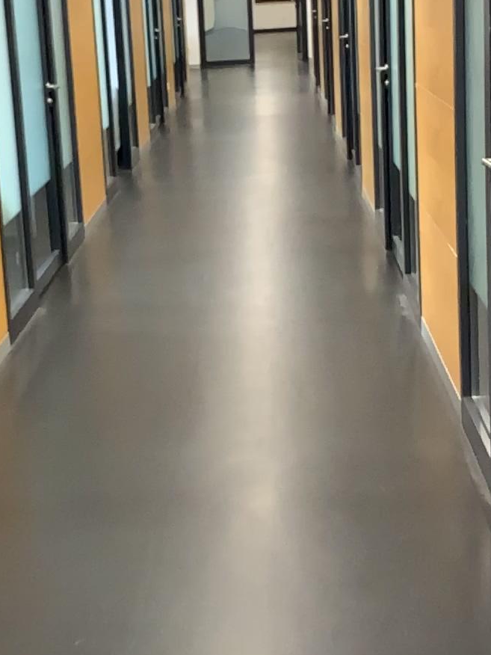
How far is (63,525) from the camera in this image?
3.55 meters

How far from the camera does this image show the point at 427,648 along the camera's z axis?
9.45ft

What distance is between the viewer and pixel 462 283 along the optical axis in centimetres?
414

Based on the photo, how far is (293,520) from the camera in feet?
11.6

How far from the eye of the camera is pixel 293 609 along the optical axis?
3.06m

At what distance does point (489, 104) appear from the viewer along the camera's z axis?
383 centimetres
